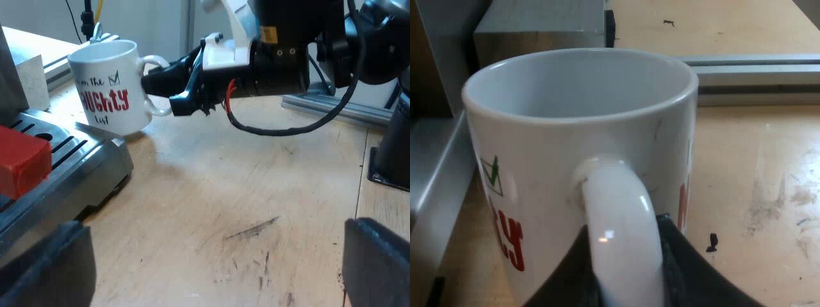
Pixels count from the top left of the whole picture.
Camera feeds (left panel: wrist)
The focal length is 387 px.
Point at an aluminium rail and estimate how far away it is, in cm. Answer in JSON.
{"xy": [368, 114], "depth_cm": 58.1}
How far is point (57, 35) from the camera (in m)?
1.458
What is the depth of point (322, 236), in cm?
39.3
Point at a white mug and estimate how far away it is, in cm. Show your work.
Location: (109, 86)
Opposite edges: (111, 41), (139, 131)
Span in pixels = sqrt((139 - 111)**2 + (131 - 41)**2) = 94 px
True span ~ 11.6 cm
Distance from the camera = focal length * true span / span in pixels = 387 * 11.6 / 94 = 47.8 cm
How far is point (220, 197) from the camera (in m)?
0.427
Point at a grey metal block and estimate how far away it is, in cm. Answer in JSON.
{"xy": [28, 79], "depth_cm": 49.2}
